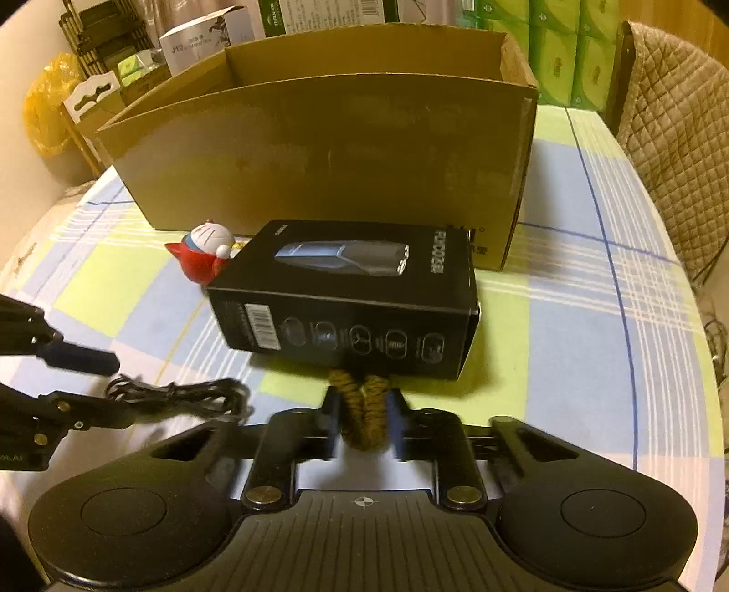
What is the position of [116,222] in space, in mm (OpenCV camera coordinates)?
(-302, -113, 324)

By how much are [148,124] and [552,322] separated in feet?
1.008

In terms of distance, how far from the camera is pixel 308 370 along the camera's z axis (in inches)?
7.51

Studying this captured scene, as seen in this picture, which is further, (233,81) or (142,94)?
(142,94)

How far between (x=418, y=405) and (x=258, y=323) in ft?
0.299

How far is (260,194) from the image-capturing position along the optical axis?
8.51 inches

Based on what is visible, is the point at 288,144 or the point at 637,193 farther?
the point at 637,193

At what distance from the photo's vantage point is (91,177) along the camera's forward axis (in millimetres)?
1086

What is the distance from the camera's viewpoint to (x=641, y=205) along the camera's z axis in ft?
0.815

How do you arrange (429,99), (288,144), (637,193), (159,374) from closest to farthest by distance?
1. (429,99)
2. (288,144)
3. (159,374)
4. (637,193)

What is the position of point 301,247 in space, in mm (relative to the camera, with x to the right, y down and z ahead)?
(-33, -36, 177)

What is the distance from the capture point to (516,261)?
0.725ft

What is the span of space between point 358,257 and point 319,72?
0.288 metres

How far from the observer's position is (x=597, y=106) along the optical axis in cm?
37.4

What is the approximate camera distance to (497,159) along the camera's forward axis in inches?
5.88

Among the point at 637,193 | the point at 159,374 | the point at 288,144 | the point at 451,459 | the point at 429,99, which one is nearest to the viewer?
the point at 451,459

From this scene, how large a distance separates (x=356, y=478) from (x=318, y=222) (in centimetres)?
14.3

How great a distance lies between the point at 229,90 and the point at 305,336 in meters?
0.144

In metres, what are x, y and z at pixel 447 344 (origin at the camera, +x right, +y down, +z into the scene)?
(0.036, 0.012, 0.143)

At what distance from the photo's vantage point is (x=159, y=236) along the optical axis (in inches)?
11.43

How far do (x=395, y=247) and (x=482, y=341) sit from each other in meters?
0.075

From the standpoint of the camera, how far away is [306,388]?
184mm

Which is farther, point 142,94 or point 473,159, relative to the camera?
point 142,94
